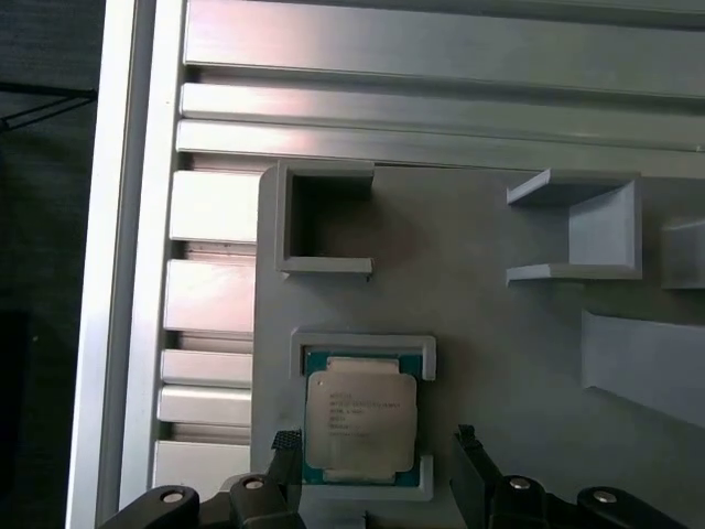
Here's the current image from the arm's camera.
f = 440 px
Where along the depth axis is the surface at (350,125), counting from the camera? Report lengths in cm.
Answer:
19.8 cm
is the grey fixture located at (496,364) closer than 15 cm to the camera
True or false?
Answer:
false
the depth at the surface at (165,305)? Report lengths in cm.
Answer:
19.4 cm
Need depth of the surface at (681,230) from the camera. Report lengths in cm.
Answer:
18.1 cm
